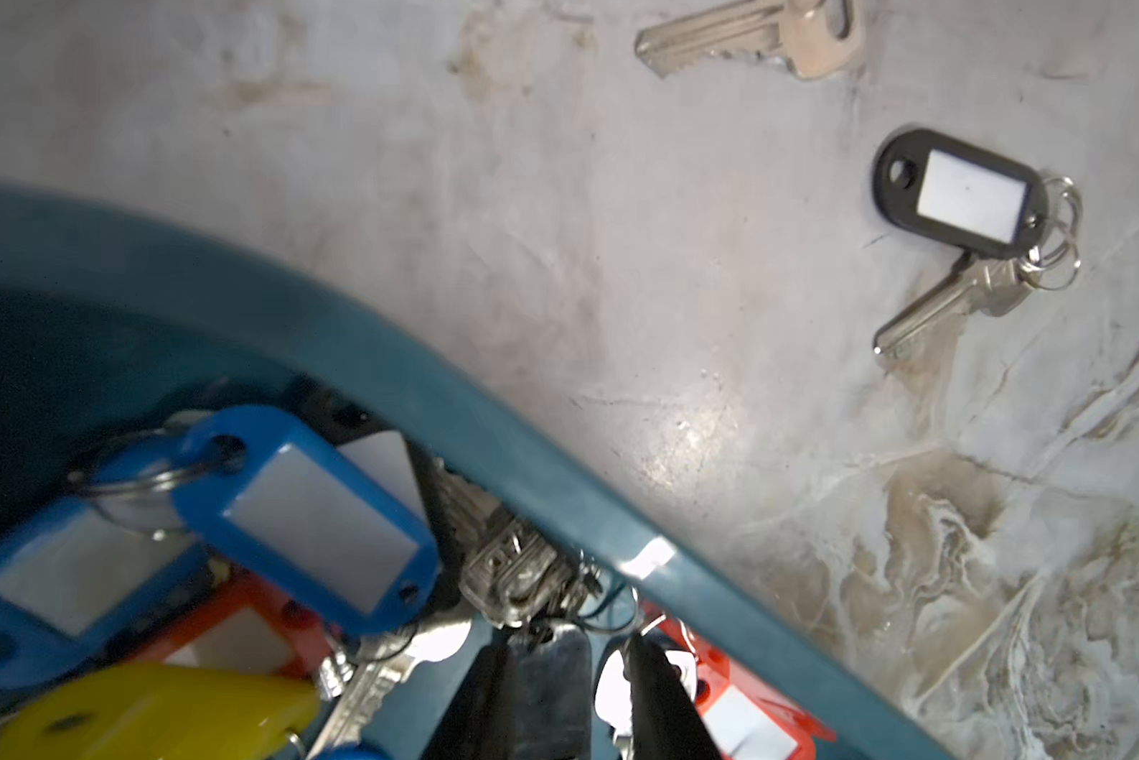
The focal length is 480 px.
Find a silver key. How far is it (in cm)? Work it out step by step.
Location: (987, 288)
Edges: (884, 354), (1016, 264)
Size in the image = √((1016 - 884)² + (354 - 264)²) = 160 px
Actual size ≈ 4.3 cm
Depth = focal length · actual size / size in the image = 480 · 4.3 / 160 = 12.9 cm
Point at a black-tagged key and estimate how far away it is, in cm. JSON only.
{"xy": [959, 195], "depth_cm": 11.7}
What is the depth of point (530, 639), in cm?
10.7
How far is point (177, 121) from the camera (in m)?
0.081
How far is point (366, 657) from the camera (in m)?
0.097
